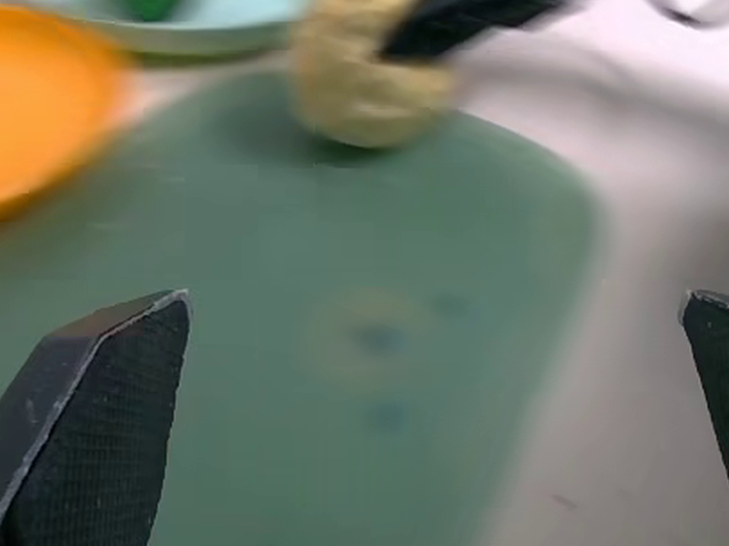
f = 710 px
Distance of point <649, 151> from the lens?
0.353 meters

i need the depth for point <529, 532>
0.193 meters

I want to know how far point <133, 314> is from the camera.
0.083 meters

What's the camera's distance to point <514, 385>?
0.230 meters

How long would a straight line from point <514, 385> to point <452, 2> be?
0.154 meters

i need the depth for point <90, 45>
0.334 meters

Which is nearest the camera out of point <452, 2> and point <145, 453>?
point <145, 453>

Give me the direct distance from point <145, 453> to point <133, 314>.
0.016 meters

